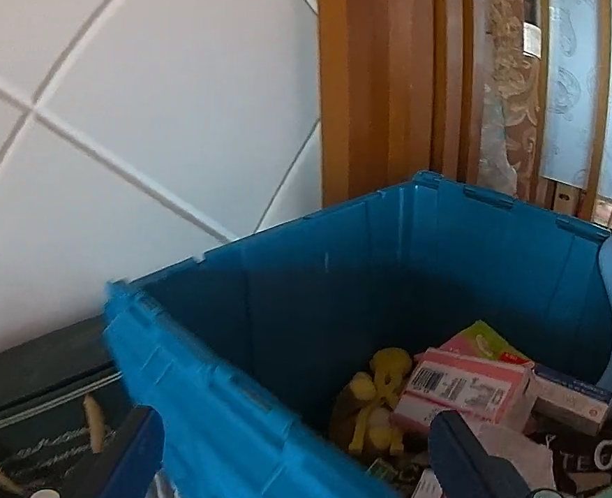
From where the picture was taken, pixel x=107, y=148 is about 472 mm away.
Looking at pixel x=132, y=244 and the dark box at x=29, y=408, the camera sits closer to the dark box at x=29, y=408.
From the lens, pixel x=607, y=396 is about 291 mm away.
From pixel x=419, y=202 to the dark box at x=29, y=408 it is 481 mm.
Between pixel x=588, y=28 and pixel x=530, y=346, the one lying at greater depth is pixel x=588, y=28.
